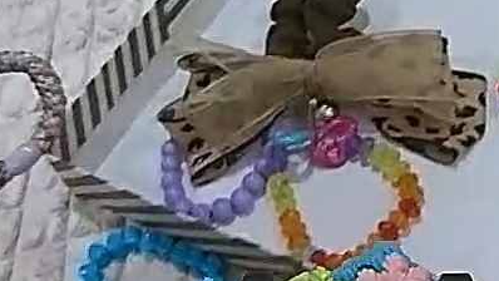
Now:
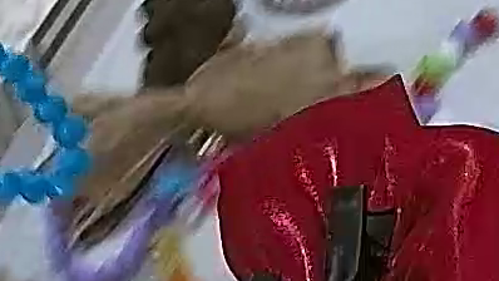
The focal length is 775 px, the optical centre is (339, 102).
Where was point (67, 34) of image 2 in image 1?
[185, 3]
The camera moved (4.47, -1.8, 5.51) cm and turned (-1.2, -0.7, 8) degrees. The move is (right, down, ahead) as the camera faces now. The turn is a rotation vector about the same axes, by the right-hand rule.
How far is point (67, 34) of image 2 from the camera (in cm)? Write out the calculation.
In image 1: (185, 3)
Lens distortion: too large to triangulate
Depth ≈ 34.4 cm
